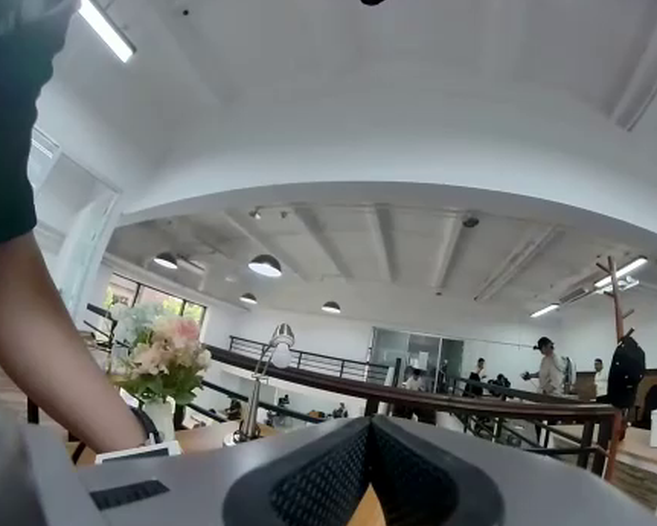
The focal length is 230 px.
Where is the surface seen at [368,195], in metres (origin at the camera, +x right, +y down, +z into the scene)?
(0.251, -0.448, 1.505)

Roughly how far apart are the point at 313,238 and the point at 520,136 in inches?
161.92

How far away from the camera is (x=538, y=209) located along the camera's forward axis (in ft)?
3.432

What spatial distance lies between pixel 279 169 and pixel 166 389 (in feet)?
5.415

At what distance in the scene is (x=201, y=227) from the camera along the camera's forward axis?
18.177 ft

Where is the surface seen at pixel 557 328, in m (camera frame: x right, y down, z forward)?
(6.095, 1.552, 4.149)

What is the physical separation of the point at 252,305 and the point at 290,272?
5.916ft

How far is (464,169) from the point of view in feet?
3.979

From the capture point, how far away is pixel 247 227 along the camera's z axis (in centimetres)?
515.1

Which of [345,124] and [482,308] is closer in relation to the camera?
[345,124]

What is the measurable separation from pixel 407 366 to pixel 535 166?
20.490 ft

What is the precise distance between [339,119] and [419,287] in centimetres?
541.9

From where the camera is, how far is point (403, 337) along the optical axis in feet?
20.907

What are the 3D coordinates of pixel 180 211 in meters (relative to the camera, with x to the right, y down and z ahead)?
(-1.537, -0.567, 2.292)

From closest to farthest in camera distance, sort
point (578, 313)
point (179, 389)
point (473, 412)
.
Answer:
point (179, 389)
point (473, 412)
point (578, 313)

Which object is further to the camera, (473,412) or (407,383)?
(407,383)

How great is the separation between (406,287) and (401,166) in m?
5.568

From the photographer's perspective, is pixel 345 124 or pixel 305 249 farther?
pixel 305 249

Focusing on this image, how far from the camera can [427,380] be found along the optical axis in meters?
5.681

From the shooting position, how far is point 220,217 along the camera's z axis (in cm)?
493.4

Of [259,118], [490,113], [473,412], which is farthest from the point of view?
[259,118]

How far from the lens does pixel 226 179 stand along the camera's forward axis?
191.0cm

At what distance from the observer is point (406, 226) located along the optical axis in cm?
410.8
